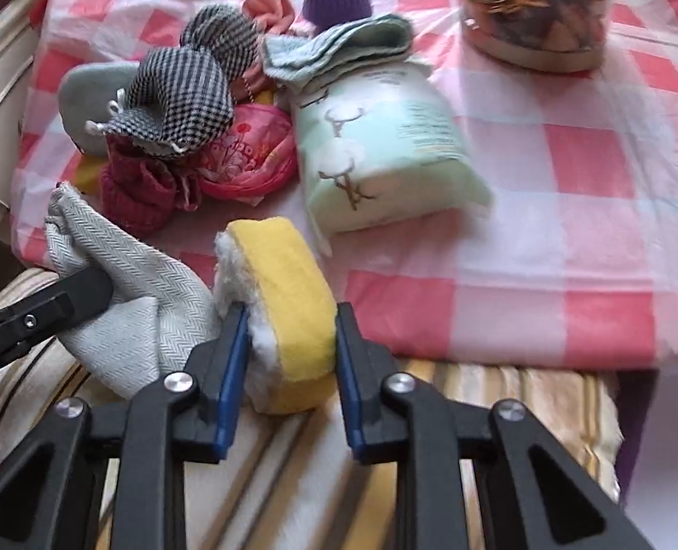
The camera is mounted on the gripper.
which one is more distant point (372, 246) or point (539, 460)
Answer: point (372, 246)
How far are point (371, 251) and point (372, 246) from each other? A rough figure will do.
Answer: 3 mm
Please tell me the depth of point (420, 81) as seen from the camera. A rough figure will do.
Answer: 191 mm
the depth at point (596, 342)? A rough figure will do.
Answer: 141 mm
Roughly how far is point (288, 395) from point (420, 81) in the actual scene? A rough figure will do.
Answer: 181 mm
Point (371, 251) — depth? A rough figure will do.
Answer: 189 mm
